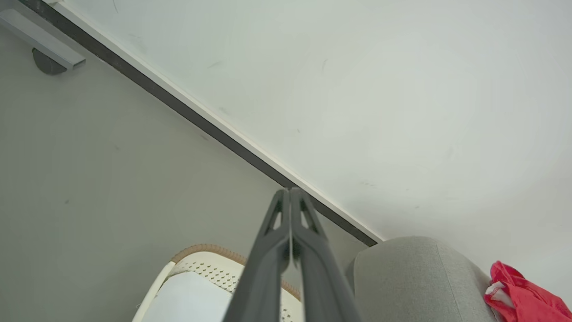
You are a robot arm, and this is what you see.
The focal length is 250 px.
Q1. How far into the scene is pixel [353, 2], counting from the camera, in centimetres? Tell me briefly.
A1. Pixel [353, 2] is at a depth of 53.1 centimetres.

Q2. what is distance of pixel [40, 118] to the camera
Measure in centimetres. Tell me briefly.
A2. Along the camera's viewing axis, pixel [40, 118] is 48.6 centimetres out.

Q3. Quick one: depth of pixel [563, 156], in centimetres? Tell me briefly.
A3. From the viewpoint of this photo, pixel [563, 156] is 65.5 centimetres away.

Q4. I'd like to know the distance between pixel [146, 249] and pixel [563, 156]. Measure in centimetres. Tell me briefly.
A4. Pixel [146, 249] and pixel [563, 156] are 107.0 centimetres apart.

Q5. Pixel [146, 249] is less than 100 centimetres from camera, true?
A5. Yep

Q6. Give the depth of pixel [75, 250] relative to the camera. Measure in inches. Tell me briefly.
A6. The estimated depth of pixel [75, 250] from the camera is 15.8 inches.

